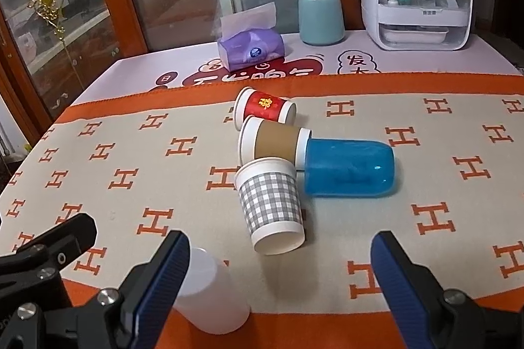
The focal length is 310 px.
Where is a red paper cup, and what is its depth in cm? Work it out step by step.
Location: (252, 101)
Edge pixels: (233, 110), (294, 102)
Span in the image = √((294 - 233)² + (110 - 102)²) = 62 px
Real span ≈ 8.7 cm
Depth = focal length · real span / span in the image = 310 · 8.7 / 62 = 43.5 cm
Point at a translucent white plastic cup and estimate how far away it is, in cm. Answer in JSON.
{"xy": [210, 302], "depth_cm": 20.9}
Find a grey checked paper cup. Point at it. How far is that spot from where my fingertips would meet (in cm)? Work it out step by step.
Where the fingertips would meet: pixel (282, 237), depth ≈ 12.9 cm
Grey checked paper cup: pixel (266, 187), depth ≈ 30.4 cm
Forward = object depth - fingertip depth = 30.4 - 12.9 = 17.5 cm
Right of the fingertips ≈ -1.5 cm
Down from the fingertips ≈ -0.3 cm
Straight-line distance = √(forward² + right² + down²) = √(17.5² + (-1.5)² + (-0.3)²) = 17.6 cm
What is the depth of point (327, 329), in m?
0.246
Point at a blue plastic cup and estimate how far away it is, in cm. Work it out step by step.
Location: (338, 167)
Edge pixels: (304, 166), (394, 170)
Span in the image = √((394 - 304)² + (170 - 166)²) = 90 px
Real span ≈ 10.1 cm
Depth = focal length · real span / span in the image = 310 · 10.1 / 90 = 34.8 cm
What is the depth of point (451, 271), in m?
0.264
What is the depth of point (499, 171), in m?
0.346
